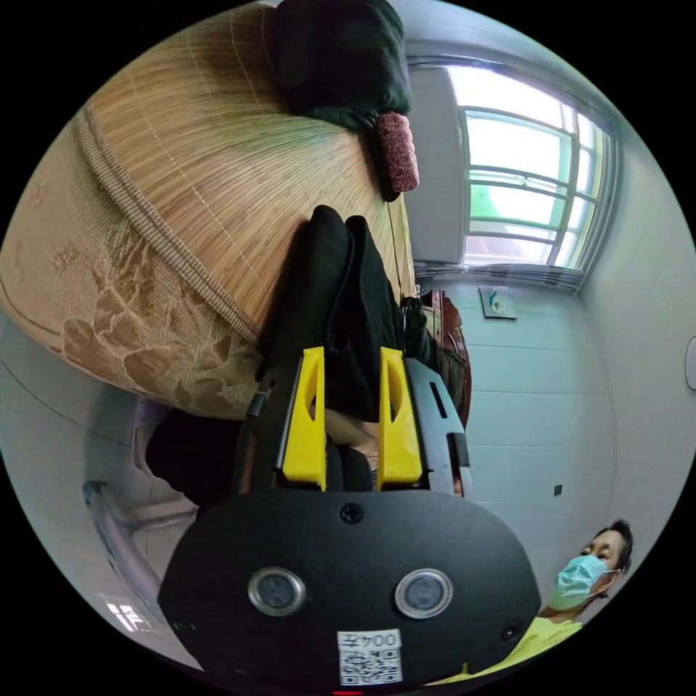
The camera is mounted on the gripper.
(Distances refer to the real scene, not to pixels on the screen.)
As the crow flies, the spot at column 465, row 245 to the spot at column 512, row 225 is 0.72 m.
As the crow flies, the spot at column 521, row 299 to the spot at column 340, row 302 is 3.22 m.
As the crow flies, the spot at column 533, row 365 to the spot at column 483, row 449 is 1.15 m.
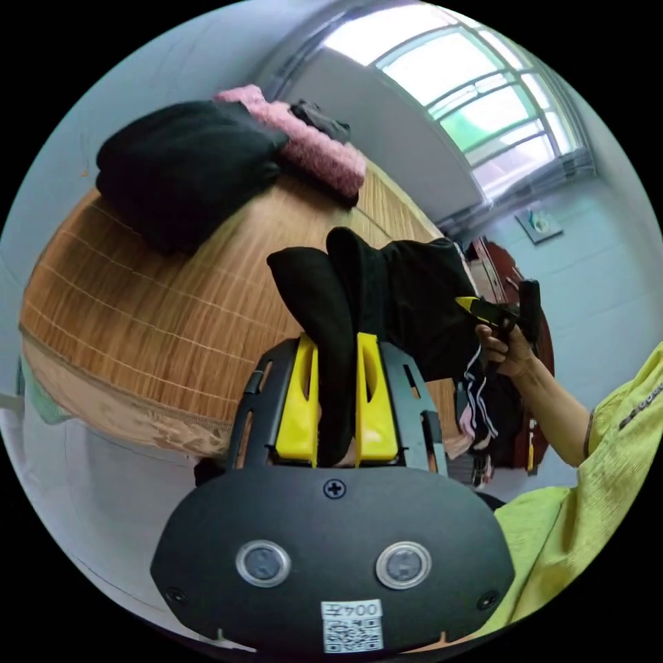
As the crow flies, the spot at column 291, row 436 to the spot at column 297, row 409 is 0.01 m.
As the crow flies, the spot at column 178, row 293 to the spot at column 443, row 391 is 0.87 m.
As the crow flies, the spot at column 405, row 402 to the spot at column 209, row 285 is 0.34 m.
